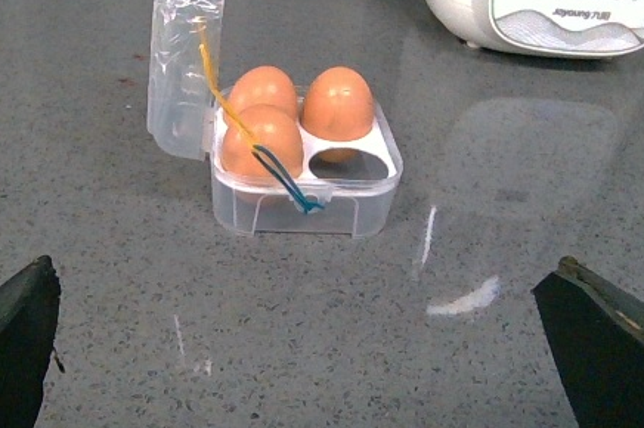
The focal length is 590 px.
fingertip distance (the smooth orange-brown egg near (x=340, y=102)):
230mm
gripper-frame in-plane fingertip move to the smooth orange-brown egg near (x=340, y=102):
Right by 43mm and down by 67mm
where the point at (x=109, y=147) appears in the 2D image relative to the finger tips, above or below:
Above
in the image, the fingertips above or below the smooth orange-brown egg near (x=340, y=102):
Below
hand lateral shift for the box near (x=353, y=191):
Right by 44mm
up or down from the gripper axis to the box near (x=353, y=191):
Down
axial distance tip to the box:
164mm
